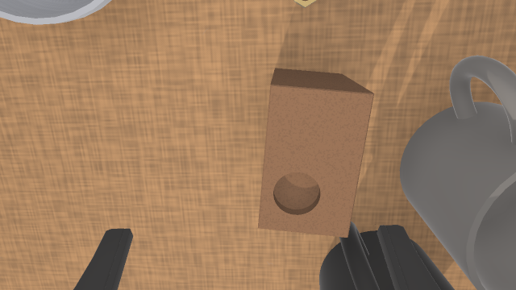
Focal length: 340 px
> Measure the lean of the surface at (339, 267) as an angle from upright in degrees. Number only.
4
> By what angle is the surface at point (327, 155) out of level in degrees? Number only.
0
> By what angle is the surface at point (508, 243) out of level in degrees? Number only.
90
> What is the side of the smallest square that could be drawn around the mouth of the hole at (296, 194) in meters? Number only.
0.021
